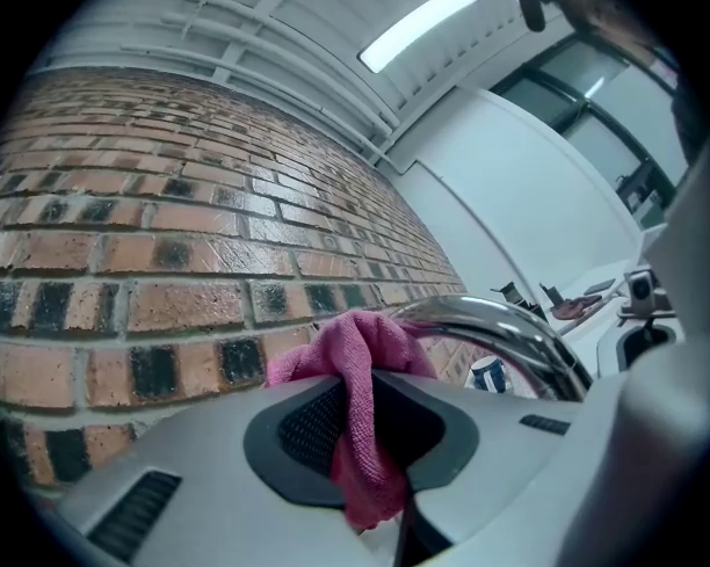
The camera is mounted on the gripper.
[request] Which is at a greater distance from the camera, the pink cloth at pixel (359, 376) or the surface at (505, 233)? Reply in plain English.
[reply] Looks like the surface at (505, 233).
[request] Please determine whether the surface at (455, 251) is closer to the camera than the surface at (338, 293). Reply YES or NO.
[reply] NO
[request] The surface at (408, 126) and the surface at (379, 286): which one is nearer to the camera? Reply in plain English.
[reply] Going with the surface at (379, 286).
[request] Order the surface at (303, 318) and the surface at (291, 187) by distance to the camera: which is closest? Reply in plain English.
[reply] The nearer one is the surface at (303, 318).
[request] how far between the surface at (408, 126) and the pink cloth at pixel (359, 376)
Reply in plain English.
[reply] ~224.0 centimeters
